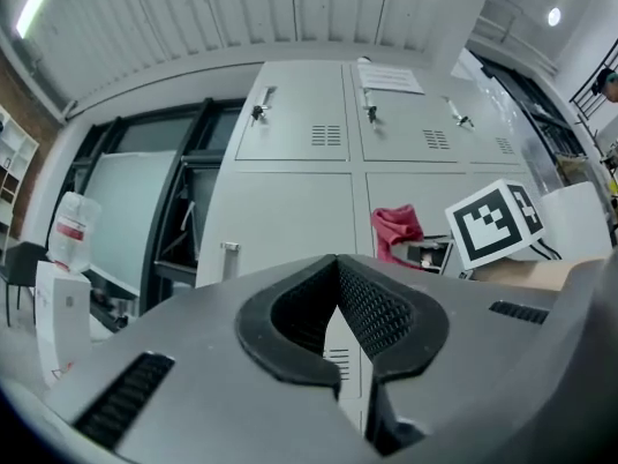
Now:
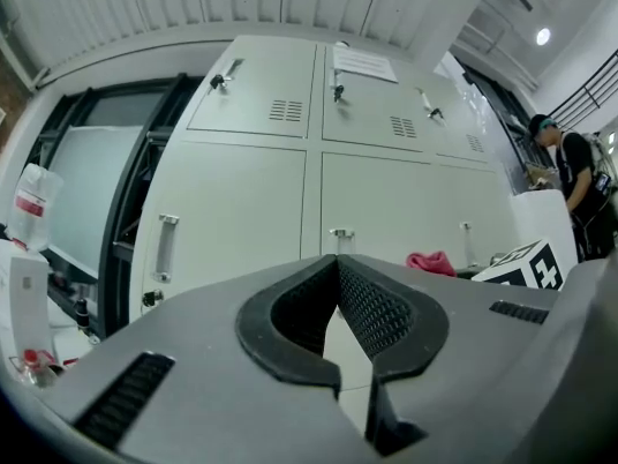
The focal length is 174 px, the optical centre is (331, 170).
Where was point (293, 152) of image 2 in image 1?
[339, 176]
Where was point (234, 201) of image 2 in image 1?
[291, 226]
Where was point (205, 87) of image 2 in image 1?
[246, 118]
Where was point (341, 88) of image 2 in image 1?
[374, 108]
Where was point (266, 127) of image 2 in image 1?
[311, 153]
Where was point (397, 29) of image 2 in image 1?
[410, 33]
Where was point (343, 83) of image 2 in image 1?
[374, 103]
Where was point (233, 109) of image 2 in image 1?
[276, 137]
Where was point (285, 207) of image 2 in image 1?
[339, 228]
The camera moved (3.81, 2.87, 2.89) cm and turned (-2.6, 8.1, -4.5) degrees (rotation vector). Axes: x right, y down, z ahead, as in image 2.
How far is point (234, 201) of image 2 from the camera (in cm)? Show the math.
Same point in image 1: (291, 226)
Lens distortion: too large to triangulate
Estimated depth ≈ 26.2 cm
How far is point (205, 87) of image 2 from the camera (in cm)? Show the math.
Same point in image 1: (246, 118)
Lens distortion: too large to triangulate
Estimated depth ≈ 36.1 cm
